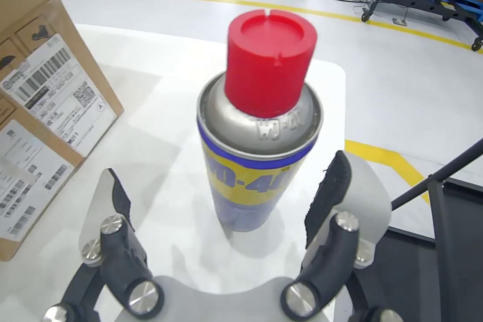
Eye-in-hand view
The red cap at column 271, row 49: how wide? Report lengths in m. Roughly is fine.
0.03
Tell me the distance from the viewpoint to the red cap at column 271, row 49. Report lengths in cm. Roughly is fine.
7
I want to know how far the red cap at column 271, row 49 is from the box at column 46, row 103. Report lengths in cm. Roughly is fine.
25
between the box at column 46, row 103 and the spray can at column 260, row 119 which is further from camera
box
